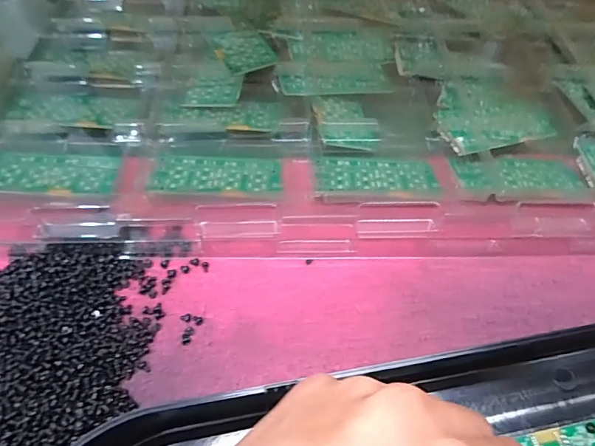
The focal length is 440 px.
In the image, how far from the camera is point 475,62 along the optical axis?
0.41 m

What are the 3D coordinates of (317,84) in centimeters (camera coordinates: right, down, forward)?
(1.7, -11.7, 36.7)

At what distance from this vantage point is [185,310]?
0.27 m

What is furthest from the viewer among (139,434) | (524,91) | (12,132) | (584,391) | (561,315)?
(524,91)

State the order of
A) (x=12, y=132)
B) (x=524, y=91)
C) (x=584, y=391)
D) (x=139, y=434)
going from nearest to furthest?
(x=139, y=434)
(x=584, y=391)
(x=12, y=132)
(x=524, y=91)

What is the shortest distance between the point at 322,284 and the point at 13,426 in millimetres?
181

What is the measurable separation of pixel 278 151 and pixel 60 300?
0.572 feet

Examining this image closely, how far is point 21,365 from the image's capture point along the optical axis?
9.06 inches

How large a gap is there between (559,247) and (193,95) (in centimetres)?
29.8

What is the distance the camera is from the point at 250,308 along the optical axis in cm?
27.0

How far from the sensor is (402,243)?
30.0 centimetres

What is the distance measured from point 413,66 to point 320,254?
0.21m

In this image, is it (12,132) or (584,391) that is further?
(12,132)

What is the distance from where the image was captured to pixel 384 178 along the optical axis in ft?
1.05

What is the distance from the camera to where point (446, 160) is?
0.34 m

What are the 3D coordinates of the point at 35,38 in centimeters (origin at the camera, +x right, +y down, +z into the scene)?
(-23.6, -16.7, 39.3)

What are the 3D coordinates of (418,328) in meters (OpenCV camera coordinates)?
(0.074, 0.064, 0.267)

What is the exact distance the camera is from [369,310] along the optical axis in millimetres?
271

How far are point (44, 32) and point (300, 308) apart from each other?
352mm

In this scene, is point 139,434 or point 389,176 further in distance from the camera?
point 389,176

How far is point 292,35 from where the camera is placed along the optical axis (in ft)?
1.34

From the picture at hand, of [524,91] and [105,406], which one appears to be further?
[524,91]

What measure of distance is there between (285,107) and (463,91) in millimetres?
151
